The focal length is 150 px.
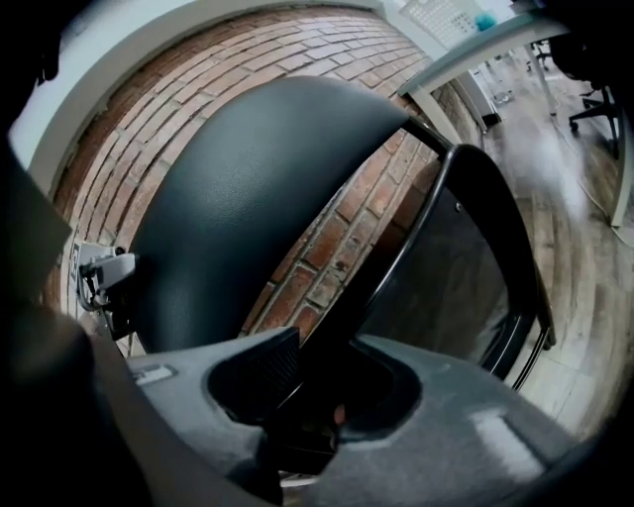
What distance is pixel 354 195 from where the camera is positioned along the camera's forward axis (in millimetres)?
310

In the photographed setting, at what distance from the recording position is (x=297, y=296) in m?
0.291

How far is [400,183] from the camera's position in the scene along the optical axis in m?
0.353

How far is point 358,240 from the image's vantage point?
32.3 cm

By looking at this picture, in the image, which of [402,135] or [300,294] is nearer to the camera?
[300,294]

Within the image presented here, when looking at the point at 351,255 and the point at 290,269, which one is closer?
the point at 290,269

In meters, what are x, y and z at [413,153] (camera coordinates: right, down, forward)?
(0.290, -0.309, 0.365)

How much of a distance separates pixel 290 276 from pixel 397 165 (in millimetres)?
396

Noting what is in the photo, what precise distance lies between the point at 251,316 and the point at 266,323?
0.114 feet

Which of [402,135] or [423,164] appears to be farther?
[423,164]

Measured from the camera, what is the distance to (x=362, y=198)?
1.040ft

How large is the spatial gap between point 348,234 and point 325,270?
0.092 m

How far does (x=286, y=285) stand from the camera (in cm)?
28.1

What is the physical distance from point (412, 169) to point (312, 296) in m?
0.450

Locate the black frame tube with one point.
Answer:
(397,256)

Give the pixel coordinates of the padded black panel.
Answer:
(247, 198)

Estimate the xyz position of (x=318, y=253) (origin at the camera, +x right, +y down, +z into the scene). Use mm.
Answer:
(-3, 0, 296)

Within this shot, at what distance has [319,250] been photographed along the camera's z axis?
0.296 meters

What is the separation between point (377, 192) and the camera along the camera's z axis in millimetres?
330
